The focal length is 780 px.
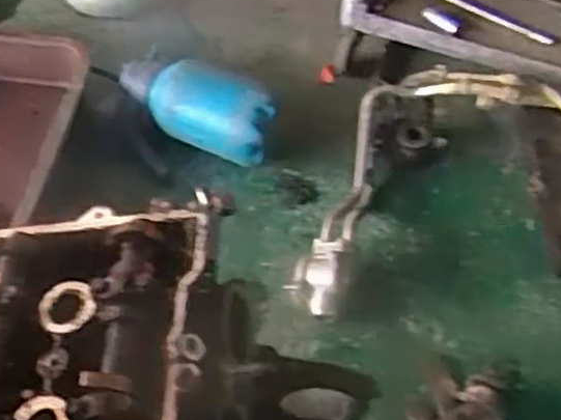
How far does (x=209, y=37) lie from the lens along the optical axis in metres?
1.450

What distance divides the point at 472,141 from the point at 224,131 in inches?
17.08

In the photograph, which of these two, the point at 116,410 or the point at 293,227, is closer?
the point at 116,410

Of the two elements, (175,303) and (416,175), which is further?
(416,175)

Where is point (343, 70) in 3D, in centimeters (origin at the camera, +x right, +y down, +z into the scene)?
(11.2, -24.9, 141.4)

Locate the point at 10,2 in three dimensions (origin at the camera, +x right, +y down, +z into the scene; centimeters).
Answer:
(-52.1, -40.1, 151.3)

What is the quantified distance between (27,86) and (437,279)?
0.792 meters

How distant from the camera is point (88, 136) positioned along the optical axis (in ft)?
4.365

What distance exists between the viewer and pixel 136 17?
147.4 cm

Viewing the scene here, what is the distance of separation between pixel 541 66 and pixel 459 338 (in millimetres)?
468

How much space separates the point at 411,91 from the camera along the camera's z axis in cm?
126.5

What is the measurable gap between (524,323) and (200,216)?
681mm

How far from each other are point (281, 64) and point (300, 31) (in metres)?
0.077

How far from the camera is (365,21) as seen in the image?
1315 mm

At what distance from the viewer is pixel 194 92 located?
1205 millimetres

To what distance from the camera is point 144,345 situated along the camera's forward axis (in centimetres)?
49.4

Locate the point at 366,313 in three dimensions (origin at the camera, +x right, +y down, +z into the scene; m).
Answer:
(0.124, 0.150, 1.132)

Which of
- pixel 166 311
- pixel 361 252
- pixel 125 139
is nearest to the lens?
pixel 166 311

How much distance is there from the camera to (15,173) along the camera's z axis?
4.245 feet

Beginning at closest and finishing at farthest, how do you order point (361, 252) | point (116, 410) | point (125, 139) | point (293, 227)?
point (116, 410) → point (361, 252) → point (293, 227) → point (125, 139)

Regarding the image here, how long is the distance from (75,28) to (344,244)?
73.6 centimetres

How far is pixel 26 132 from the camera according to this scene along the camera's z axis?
1363 mm

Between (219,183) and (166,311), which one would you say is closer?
(166,311)
